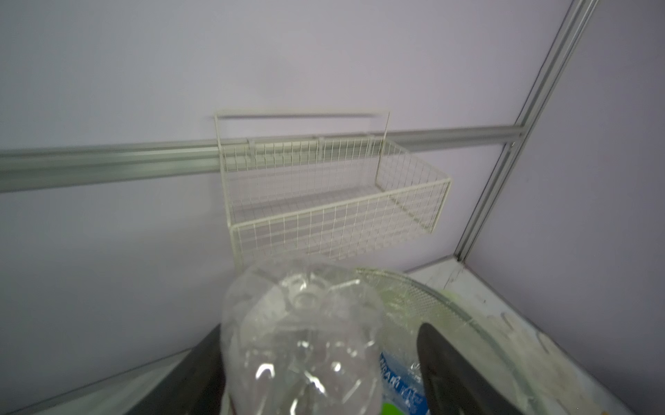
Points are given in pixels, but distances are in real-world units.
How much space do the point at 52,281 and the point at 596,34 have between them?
101.5cm

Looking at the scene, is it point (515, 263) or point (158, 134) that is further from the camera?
point (515, 263)

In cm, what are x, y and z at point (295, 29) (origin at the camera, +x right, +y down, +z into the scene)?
(-3.8, -20.4, 29.1)

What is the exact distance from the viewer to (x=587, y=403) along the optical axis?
45.7 centimetres

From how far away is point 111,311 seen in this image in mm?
380

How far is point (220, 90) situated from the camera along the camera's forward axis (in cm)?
29.0

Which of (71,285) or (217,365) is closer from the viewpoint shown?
(217,365)

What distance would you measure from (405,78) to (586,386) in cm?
68.7

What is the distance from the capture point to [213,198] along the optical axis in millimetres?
358

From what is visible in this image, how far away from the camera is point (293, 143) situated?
349 mm

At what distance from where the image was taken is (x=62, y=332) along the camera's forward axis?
0.363m

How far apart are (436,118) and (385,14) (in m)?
0.213

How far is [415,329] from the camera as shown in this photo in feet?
0.974

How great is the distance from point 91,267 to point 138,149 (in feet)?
0.632

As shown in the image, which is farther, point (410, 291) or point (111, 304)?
point (111, 304)

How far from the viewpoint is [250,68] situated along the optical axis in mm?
291

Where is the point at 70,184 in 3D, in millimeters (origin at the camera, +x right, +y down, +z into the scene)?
(-294, -21, 268)
